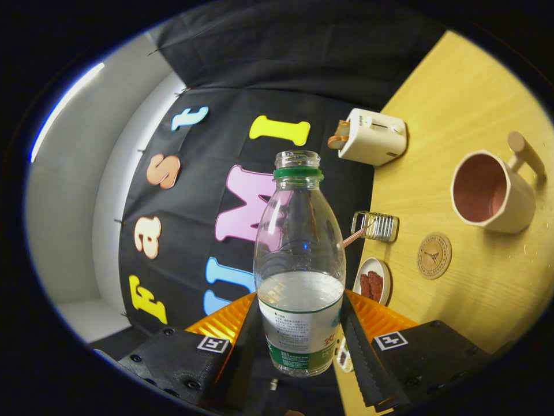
How much distance separates the camera from the spot at [198, 265]?
(a) 107.4 centimetres
(b) 162.0 centimetres
(c) 47.1 centimetres
(d) 71.1 centimetres
d
How much distance separates the camera from the round embossed coaster at pixel [433, 255]?
(a) 23.3 centimetres
(b) 82.9 centimetres
(c) 156.3 centimetres
(d) 44.0 centimetres
a
How much distance separates the camera from the spot at [238, 223]?
(a) 72.0 centimetres
(b) 153.2 centimetres
(c) 223.5 centimetres
(d) 105.0 centimetres
a
How much distance separates the camera from the spot at [285, 160]?
(a) 3.9 centimetres
(b) 19.1 centimetres
(c) 11.2 centimetres
(d) 6.6 centimetres
c
How much distance separates the camera from the spot at [260, 282]?
(a) 10.8 centimetres
(b) 6.7 centimetres
a
How much distance separates the camera from the spot at [304, 251]?
(a) 4.2 centimetres
(b) 10.0 centimetres
(c) 2.7 centimetres
(d) 6.4 centimetres
b
Work out whether the spot at [438, 137] or the spot at [358, 131] is the more distant one.
(a) the spot at [358, 131]
(b) the spot at [438, 137]
a
Please give distance of the spot at [238, 223] from the round embossed coaster at pixel [433, 255].
(a) 64.1 centimetres
(b) 20.0 centimetres
(c) 29.5 centimetres
(d) 43.5 centimetres
a
